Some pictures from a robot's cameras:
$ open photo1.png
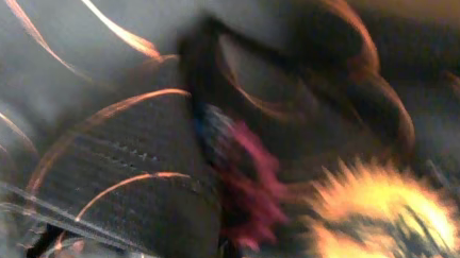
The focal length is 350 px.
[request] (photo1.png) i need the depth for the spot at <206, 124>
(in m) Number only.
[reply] 0.108
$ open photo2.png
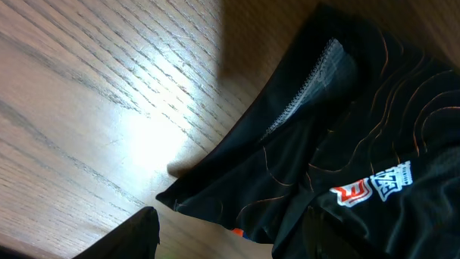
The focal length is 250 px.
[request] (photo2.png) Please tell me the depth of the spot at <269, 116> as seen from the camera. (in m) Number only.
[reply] 0.150
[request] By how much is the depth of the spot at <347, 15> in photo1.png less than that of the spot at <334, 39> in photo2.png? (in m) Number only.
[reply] 0.031
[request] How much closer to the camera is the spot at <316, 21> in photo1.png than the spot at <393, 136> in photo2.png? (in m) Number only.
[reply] 0.041
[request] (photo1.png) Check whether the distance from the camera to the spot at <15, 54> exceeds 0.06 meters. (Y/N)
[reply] Y
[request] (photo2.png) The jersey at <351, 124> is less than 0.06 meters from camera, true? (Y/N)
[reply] N
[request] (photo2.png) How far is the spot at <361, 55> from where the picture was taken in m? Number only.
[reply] 0.131
